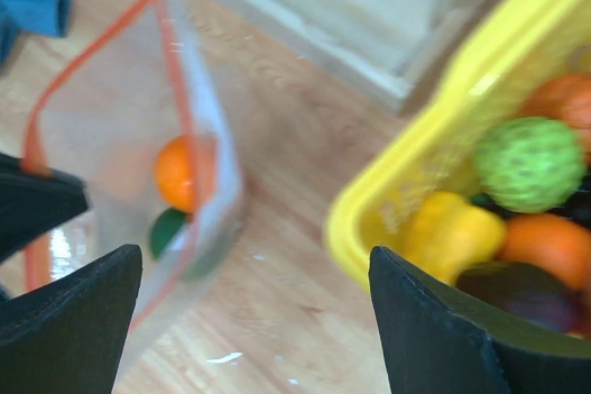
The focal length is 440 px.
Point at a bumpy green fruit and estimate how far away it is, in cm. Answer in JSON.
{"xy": [531, 166], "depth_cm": 31.8}
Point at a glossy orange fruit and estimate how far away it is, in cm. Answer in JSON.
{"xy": [175, 172], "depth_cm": 39.3}
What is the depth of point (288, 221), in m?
0.450
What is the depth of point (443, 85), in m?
0.203
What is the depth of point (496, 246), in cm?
35.2
